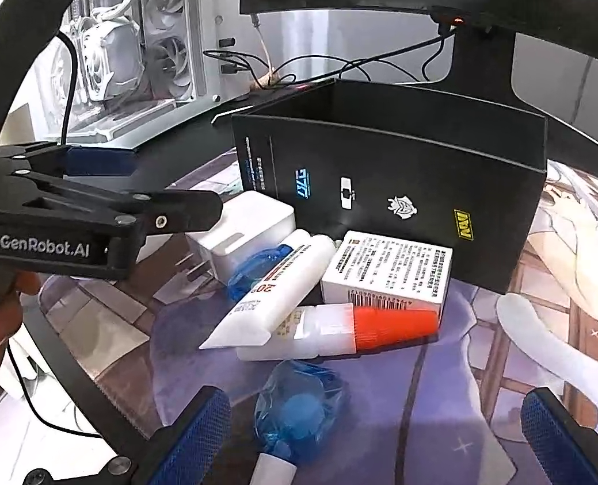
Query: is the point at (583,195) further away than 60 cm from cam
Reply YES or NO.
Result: NO
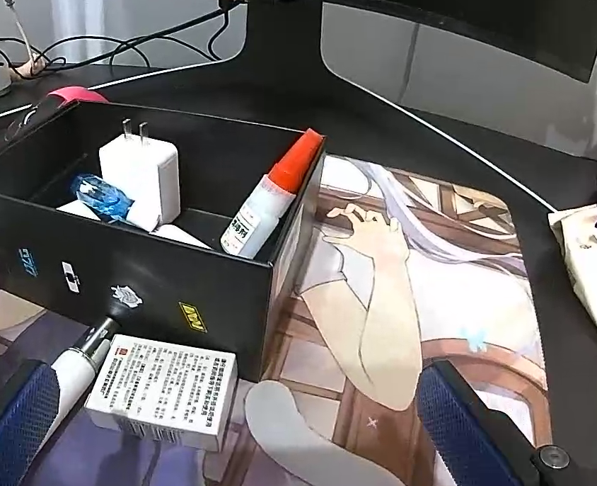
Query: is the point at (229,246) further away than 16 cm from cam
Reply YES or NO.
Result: YES
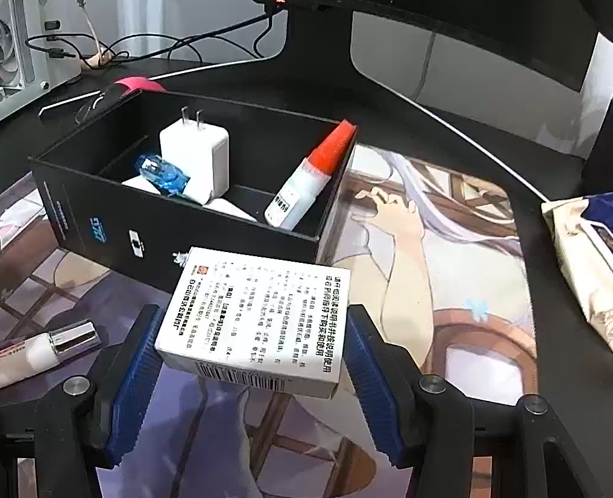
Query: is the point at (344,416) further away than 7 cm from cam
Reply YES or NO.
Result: YES
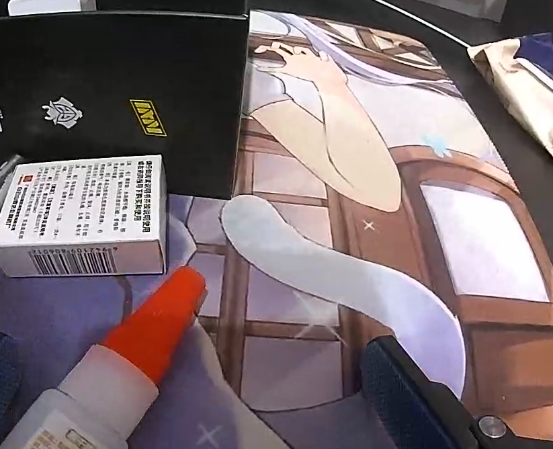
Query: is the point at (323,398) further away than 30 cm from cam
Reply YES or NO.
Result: NO
